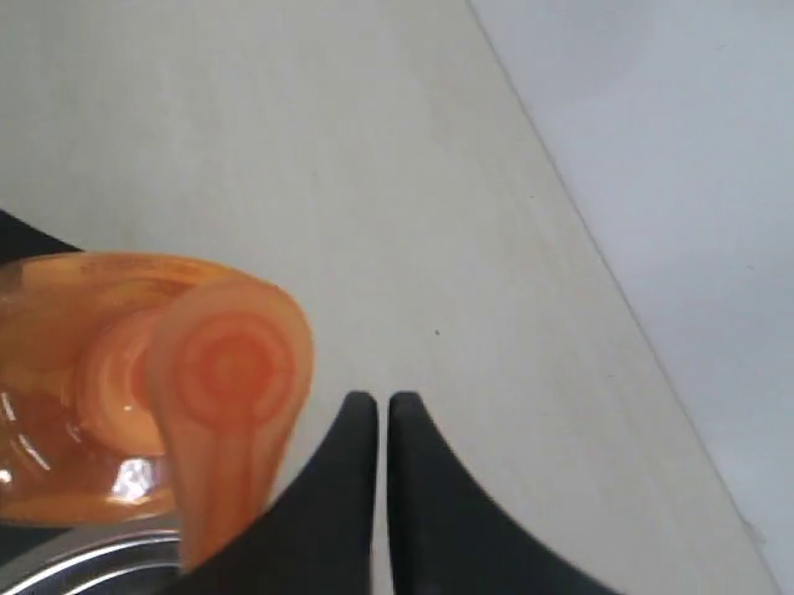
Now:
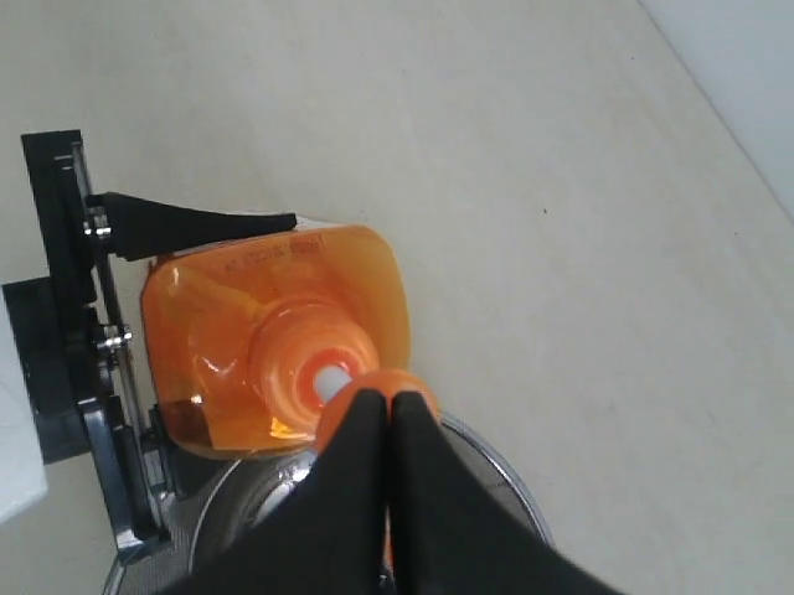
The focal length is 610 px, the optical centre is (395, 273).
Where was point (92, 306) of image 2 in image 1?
out of view
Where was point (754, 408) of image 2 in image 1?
[619, 561]
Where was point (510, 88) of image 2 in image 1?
[410, 207]
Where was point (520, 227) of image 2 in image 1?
[407, 348]
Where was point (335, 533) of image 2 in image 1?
on the gripper
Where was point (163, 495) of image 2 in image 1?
out of view
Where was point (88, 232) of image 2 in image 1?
out of view
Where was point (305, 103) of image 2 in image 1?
[197, 190]
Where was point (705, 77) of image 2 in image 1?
[588, 224]
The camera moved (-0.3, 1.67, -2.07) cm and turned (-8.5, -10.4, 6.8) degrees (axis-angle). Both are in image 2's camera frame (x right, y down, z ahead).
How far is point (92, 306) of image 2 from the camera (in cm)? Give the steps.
In image 1: out of view, so can't triangulate
Depth by eye ≈ 23.5 cm
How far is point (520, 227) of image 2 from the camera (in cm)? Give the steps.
In image 1: (407, 348)
Lens distortion: small
Without the rotation = (407, 348) rotated by (8.5, 10.4, -6.8) degrees = (522, 249)
Shift in y = 249 − 227 = 22 px
Pixels from centre = 249 − 273 = -24 px
Depth = (focal length × move down − pixels from centre × move ahead) ÷ shift = (610 × 1.67 − (-24) × (-2.07)) ÷ 22 = (1018.7 − 49.68) ÷ 22 = 969.02 ÷ 22 = 44.0 cm
